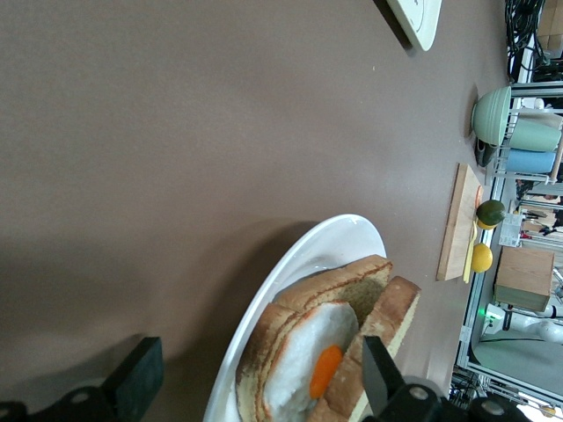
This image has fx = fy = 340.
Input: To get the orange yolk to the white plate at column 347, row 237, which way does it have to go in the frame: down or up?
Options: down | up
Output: up
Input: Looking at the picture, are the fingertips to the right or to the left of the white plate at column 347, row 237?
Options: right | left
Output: left
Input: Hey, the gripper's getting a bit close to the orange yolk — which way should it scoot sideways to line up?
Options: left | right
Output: right
